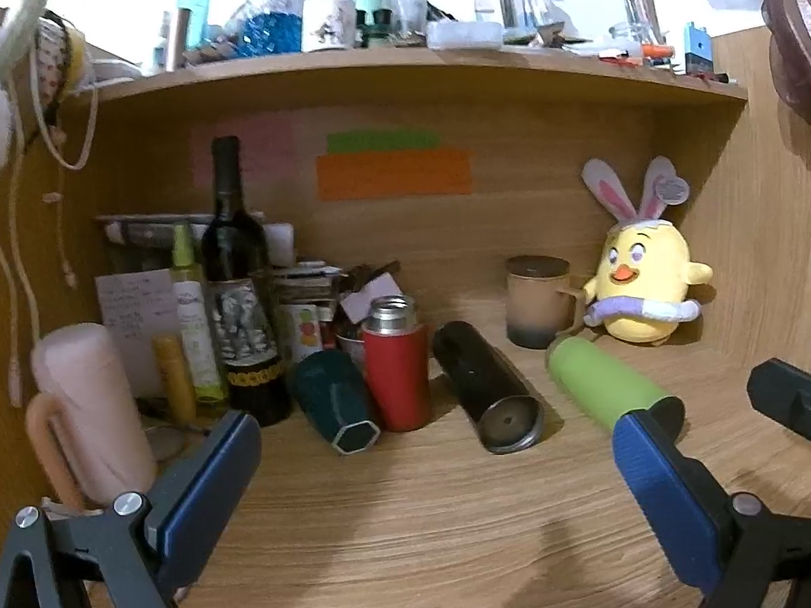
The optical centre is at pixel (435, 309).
### Along the camera axes (x forward, y left, z up), how far is the red flask from the camera in each direction? Give signed values in meters.
(0.371, 0.039, -0.035)

### Please provide the camera-relative position of the black tumbler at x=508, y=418 as an (x, y, z) triple in meters, using the convention x forward, y left, z up.
(0.361, -0.063, -0.110)

### Estimate where the wine bottle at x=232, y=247 is relative to the camera in 3D, returning x, y, z in meters with axes x forward, y left, z up.
(0.359, 0.190, 0.044)

### Determine the 3D coordinates of the brown mug in the camera frame, defined as x forward, y left, z up, and express them in meters.
(0.547, -0.138, -0.015)

### Can you work out the 3D position of the green cup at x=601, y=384 relative to the camera? Please use x forward, y left, z up and give the numbers in meters.
(0.375, -0.155, -0.085)

